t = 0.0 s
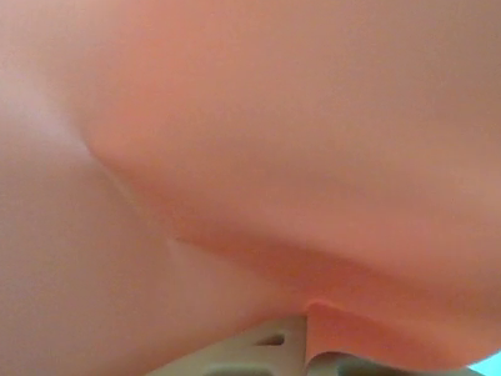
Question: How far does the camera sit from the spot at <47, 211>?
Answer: Approx. 3.2 inches.

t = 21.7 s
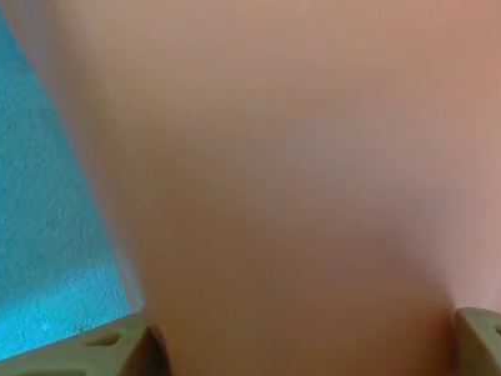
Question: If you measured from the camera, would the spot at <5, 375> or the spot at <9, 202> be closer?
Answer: The spot at <5, 375>.

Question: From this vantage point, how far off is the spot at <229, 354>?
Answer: Approx. 3.4 inches.

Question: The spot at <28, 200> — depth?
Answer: Approx. 4.7 inches.

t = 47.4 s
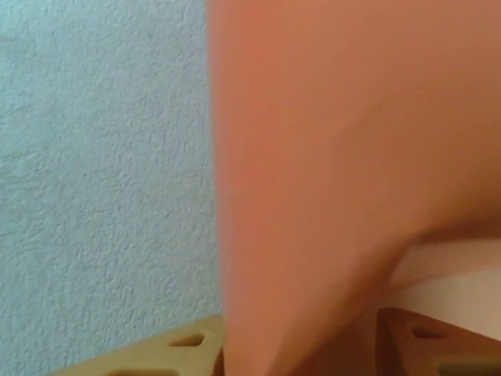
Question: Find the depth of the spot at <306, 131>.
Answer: Approx. 4.0 inches.

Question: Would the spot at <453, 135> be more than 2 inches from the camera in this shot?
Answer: Yes.

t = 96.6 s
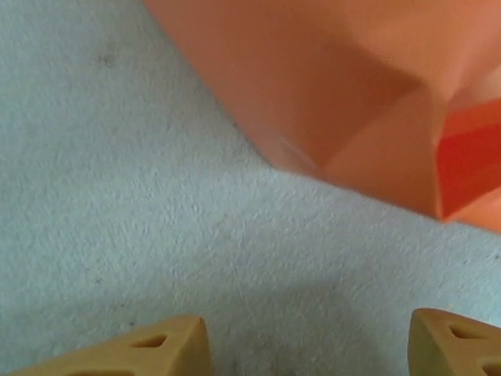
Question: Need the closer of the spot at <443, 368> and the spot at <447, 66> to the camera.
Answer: The spot at <447, 66>.

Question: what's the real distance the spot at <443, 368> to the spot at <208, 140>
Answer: Approx. 2.6 inches.

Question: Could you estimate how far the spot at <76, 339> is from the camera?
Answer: Approx. 4.0 inches.

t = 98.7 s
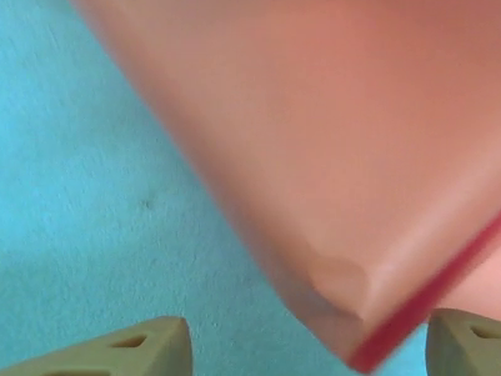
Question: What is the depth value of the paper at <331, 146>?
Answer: Approx. 3.1 inches.

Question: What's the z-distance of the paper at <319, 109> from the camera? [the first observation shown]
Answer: Approx. 3.2 inches.

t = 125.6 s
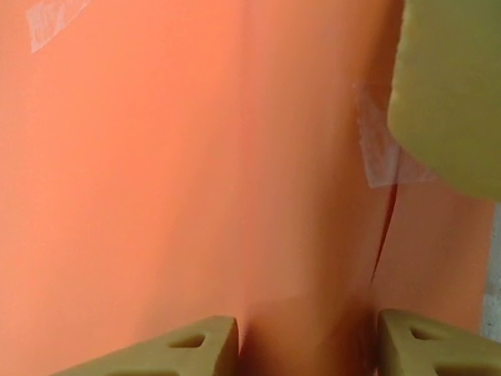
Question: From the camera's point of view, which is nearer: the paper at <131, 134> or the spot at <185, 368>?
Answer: The spot at <185, 368>.

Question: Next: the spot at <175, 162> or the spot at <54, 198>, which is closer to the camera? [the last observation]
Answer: The spot at <175, 162>.

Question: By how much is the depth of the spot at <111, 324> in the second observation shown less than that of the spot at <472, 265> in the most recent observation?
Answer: 1.0 inches.

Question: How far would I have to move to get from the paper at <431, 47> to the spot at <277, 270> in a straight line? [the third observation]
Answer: Approx. 2.3 inches.

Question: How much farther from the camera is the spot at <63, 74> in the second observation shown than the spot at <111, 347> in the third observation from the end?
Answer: 1.2 inches.

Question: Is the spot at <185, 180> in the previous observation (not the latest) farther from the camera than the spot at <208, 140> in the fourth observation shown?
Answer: Yes.

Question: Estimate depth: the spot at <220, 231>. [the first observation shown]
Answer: Approx. 3.5 inches.

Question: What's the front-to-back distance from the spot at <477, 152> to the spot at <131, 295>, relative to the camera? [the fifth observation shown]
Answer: Approx. 2.6 inches.

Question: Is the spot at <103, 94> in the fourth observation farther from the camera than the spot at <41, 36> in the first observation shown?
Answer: Yes.

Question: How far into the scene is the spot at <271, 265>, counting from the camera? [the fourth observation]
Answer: Approx. 4.2 inches.

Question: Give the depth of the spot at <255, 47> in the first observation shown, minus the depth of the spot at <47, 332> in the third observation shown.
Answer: -0.8 inches.

